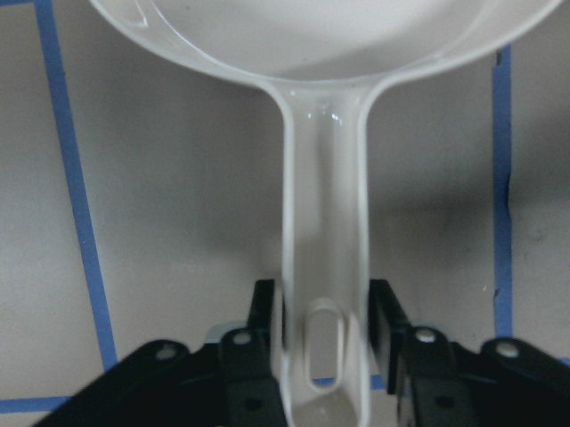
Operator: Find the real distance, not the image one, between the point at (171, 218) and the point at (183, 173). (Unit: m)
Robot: 0.027 m
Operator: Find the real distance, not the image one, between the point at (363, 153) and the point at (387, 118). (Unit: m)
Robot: 0.076 m
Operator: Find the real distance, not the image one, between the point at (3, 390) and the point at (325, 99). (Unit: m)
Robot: 0.261 m
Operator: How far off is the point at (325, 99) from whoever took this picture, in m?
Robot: 0.164 m
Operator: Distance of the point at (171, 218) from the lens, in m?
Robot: 0.236 m
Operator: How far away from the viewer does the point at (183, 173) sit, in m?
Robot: 0.231 m
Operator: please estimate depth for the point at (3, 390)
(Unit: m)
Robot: 0.254 m
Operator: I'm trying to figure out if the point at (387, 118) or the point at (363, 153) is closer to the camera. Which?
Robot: the point at (363, 153)
